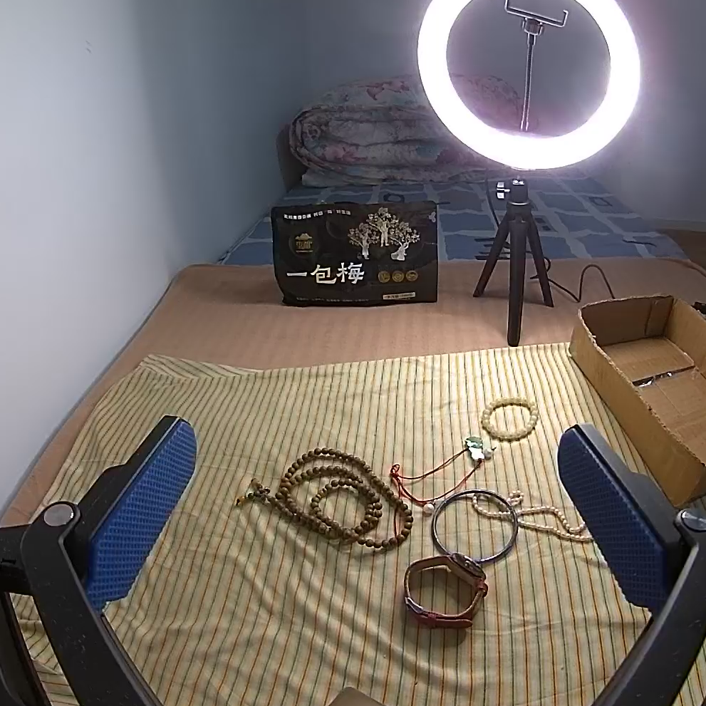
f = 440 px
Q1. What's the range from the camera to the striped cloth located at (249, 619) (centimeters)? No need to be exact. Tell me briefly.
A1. It's 25cm away.

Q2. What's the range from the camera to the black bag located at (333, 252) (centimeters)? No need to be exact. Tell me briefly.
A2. It's 62cm away.

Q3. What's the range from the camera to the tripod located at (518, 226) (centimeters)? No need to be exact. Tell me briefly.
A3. It's 53cm away.

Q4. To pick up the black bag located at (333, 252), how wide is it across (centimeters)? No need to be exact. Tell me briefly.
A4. Close to 15cm.

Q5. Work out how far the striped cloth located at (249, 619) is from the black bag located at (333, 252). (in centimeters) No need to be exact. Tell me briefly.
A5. 48cm or so.

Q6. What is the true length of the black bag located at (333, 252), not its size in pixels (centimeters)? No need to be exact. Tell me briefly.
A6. It comes to about 24cm.

